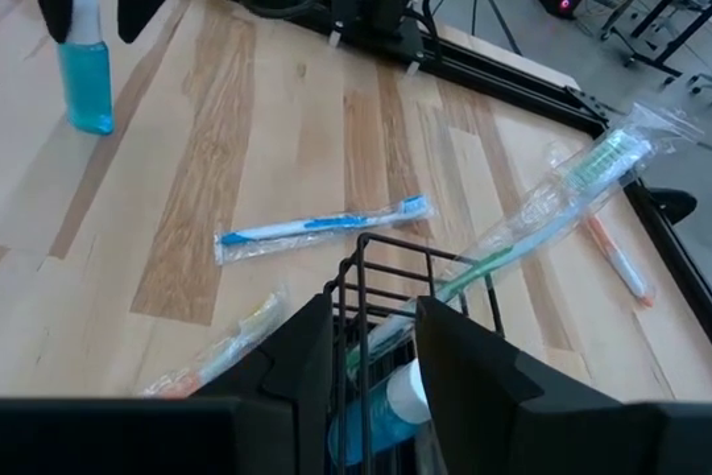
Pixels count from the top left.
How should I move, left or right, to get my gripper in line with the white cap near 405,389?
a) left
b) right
b) right

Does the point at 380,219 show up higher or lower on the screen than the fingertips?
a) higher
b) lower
a) higher

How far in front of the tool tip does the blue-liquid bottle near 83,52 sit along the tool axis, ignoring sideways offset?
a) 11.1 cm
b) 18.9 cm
b) 18.9 cm

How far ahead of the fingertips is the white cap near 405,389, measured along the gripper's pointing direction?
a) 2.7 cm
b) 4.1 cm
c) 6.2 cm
b) 4.1 cm

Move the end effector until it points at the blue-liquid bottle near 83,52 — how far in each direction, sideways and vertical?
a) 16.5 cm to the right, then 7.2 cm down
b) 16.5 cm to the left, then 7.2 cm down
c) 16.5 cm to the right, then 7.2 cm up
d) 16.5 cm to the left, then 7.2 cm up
d) 16.5 cm to the left, then 7.2 cm up

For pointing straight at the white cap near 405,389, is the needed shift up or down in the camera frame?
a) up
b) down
b) down

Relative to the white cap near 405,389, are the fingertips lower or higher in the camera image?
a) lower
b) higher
b) higher

